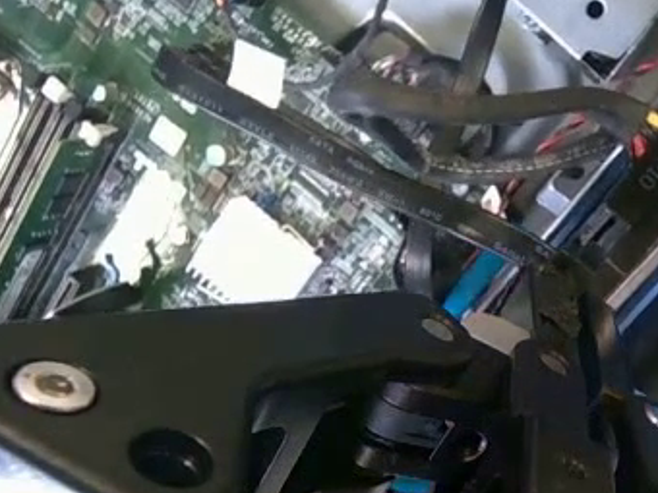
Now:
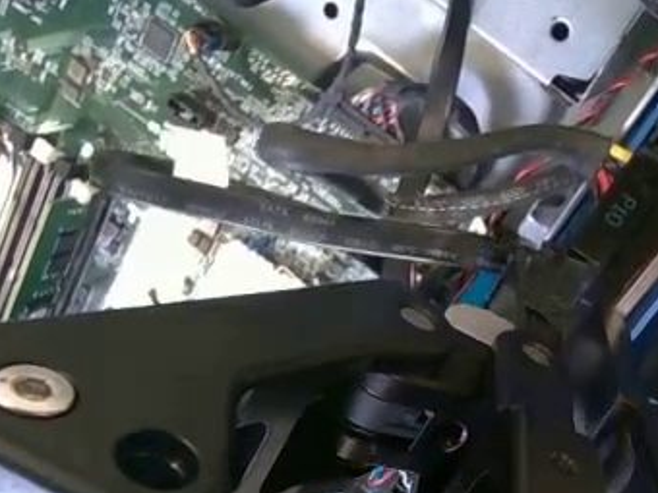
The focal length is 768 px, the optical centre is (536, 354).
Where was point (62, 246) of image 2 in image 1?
[66, 187]
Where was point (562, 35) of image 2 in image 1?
[596, 13]
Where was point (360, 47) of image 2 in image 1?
[385, 15]
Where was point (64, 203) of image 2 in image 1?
[72, 144]
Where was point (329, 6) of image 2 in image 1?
out of view
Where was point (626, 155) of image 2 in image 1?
out of view
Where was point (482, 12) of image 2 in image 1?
out of view
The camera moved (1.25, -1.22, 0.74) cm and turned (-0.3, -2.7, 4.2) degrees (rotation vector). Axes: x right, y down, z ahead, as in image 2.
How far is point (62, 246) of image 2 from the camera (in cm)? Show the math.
Same point in image 1: (66, 187)
Lens distortion: small
Corrected for the turn = (66, 187) rotated by (0.3, 2.7, -4.2) degrees = (103, 220)
Parallax in x = 103 - 62 = 41 px
Pixels from centre = 103 - 536 = -433 px
Depth = (focal length * move right - pixels from centre * move ahead) / parallax = (768 * 1.25 - (-433) * 0.74) / 41 = (960 - (-320.42)) / 41 = 1280.42 / 41 = 31.2 cm
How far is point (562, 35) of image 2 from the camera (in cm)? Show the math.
Same point in image 1: (596, 13)
Lens distortion: small
Corrected for the turn = (596, 13) rotated by (0.3, 2.7, -4.2) degrees = (607, 2)
Parallax in x = 607 - 562 = 45 px
Pixels from centre = 607 - 536 = 71 px
Depth = (focal length * move right - pixels from centre * move ahead) / parallax = (768 * 1.25 - 71 * 0.74) / 45 = (960 - 52.54) / 45 = 907.46 / 45 = 20.2 cm
